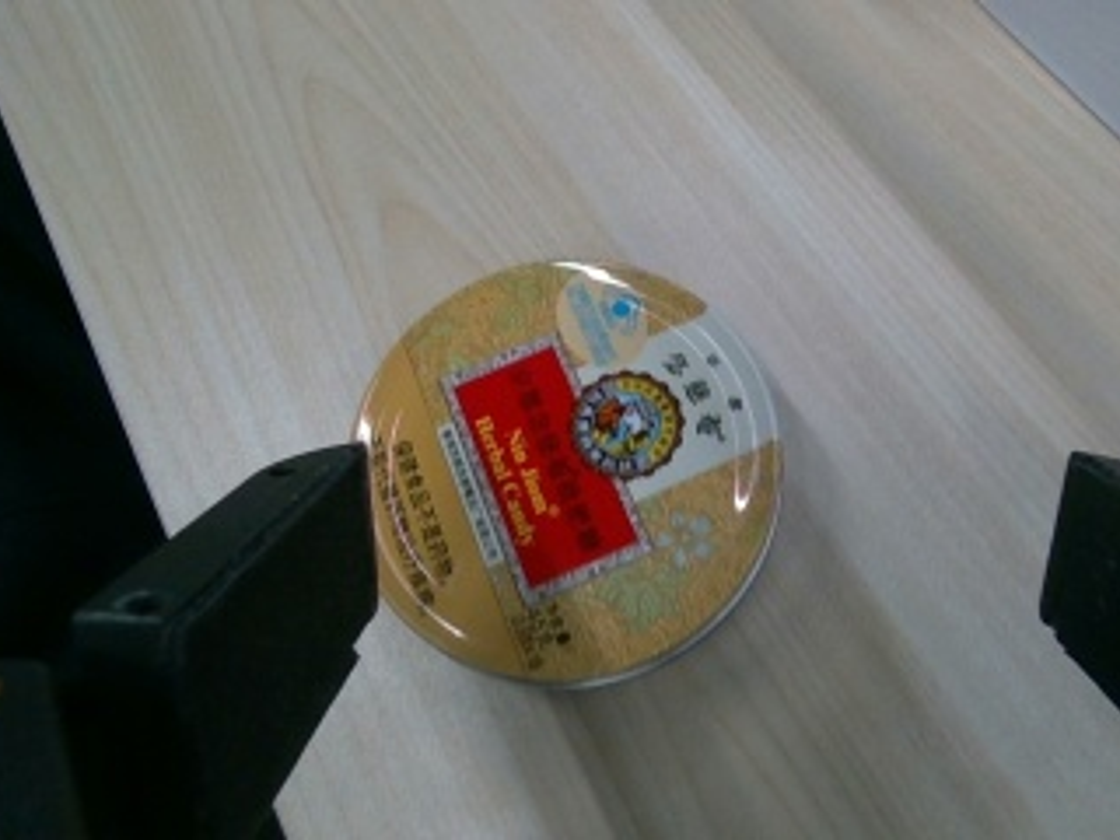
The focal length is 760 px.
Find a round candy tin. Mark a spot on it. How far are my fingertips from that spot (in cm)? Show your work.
Where the fingertips would meet: pixel (692, 464), depth ~ 11.2 cm
Round candy tin: pixel (568, 428), depth ~ 12.3 cm
Ahead = object depth - fingertip depth = 12.3 - 11.2 = 1.1 cm
Right of the fingertips ~ -1.9 cm
Down from the fingertips ~ -0.5 cm
Straight-line distance = sqrt(ahead**2 + right**2 + down**2) = sqrt(1.1**2 + (-1.9)**2 + (-0.5)**2) = 2.3 cm
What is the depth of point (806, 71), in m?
0.171
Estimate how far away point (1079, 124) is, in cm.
16.2
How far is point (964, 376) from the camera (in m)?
0.145
